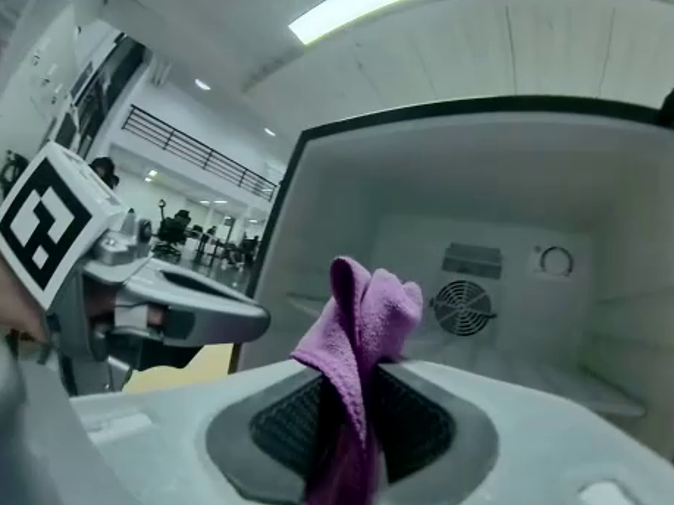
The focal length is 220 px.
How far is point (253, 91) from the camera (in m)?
2.198
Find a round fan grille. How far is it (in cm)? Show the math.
Location: (461, 303)
Edges: (442, 286), (482, 330)
Span in pixels = √((482 − 442)² + (330 − 286)²) = 59 px
True span ≈ 8.6 cm
Depth = focal length × true span / span in pixels = 220 × 8.6 / 59 = 32.1 cm
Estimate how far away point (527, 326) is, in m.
0.248
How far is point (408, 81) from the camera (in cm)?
174.5
